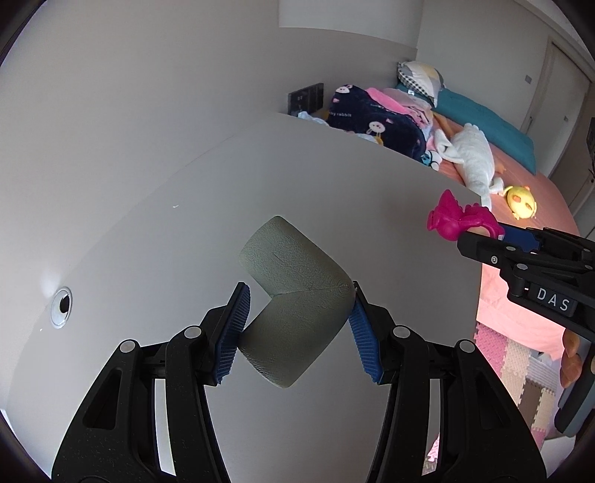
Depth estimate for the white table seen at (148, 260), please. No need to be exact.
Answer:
9 inches
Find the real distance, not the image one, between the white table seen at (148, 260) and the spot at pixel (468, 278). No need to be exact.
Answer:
16 inches
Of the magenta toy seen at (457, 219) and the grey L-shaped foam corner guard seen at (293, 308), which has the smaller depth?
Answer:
The grey L-shaped foam corner guard
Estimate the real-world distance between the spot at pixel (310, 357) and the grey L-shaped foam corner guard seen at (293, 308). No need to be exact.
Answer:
1 inch
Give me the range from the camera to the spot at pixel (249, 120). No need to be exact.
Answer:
17 inches
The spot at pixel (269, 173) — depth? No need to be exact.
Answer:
14 inches
